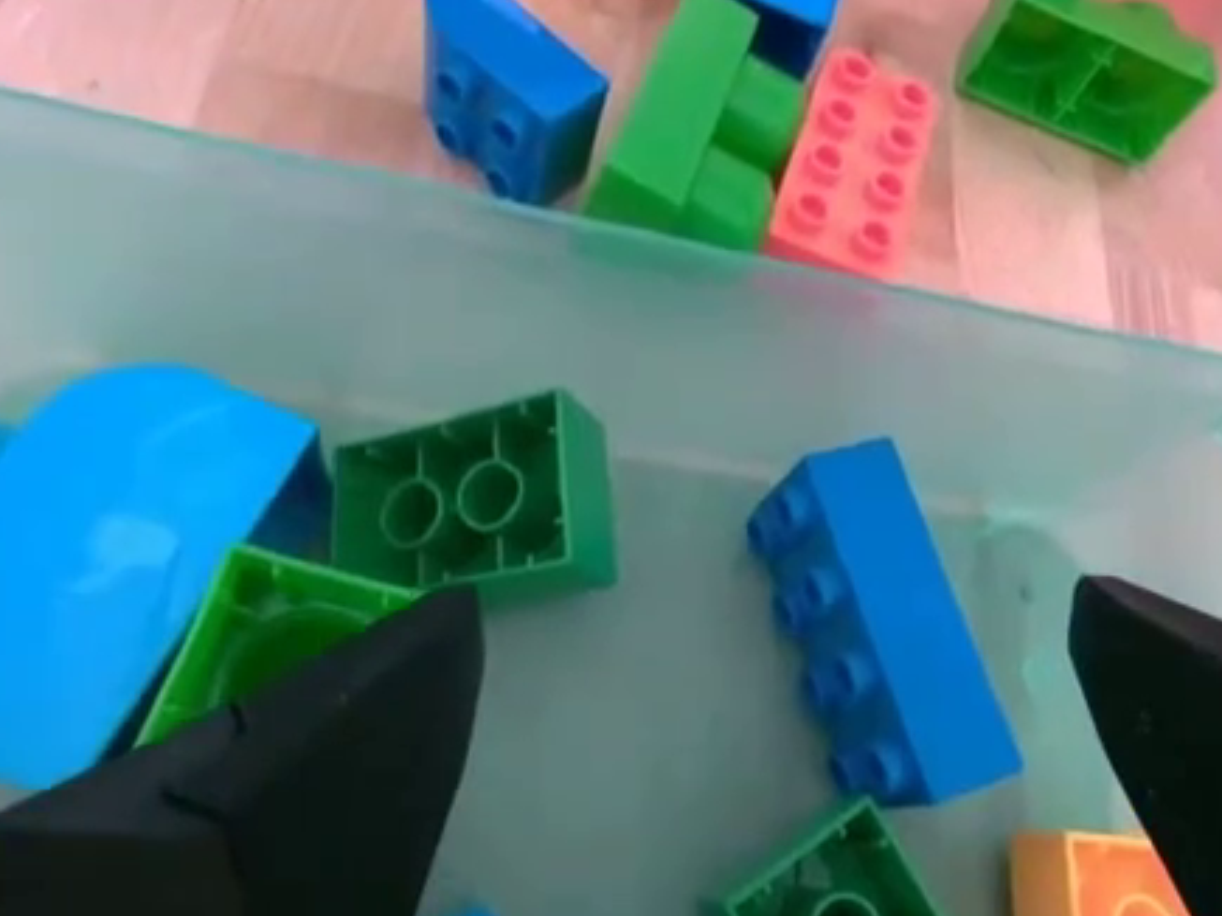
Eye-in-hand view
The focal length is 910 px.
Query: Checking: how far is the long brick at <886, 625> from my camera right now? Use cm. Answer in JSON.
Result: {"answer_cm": 16.2}
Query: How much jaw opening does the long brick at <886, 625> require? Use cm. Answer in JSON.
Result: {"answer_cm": 3.2}
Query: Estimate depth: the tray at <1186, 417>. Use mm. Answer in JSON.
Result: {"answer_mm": 172}
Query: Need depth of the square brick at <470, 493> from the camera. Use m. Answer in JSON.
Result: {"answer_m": 0.159}
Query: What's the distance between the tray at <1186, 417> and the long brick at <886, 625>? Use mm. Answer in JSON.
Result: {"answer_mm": 71}
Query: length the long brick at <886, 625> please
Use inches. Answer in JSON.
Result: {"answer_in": 2.5}
